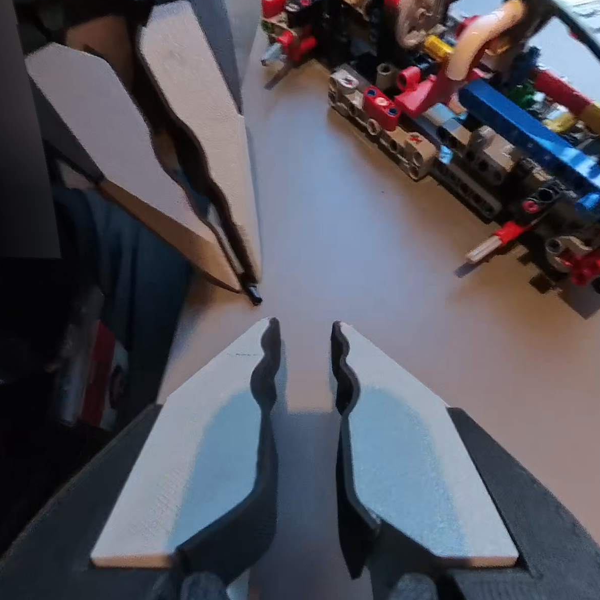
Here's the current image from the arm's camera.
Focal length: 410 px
- est. distance the surface at (520, 93) to the surface at (140, 233) (inches): 9.2
- the surface at (236, 18)-the surface at (458, 334) closer to camera: surface at (458, 334)
- the surface at (520, 93) observed depth (inches): 7.6
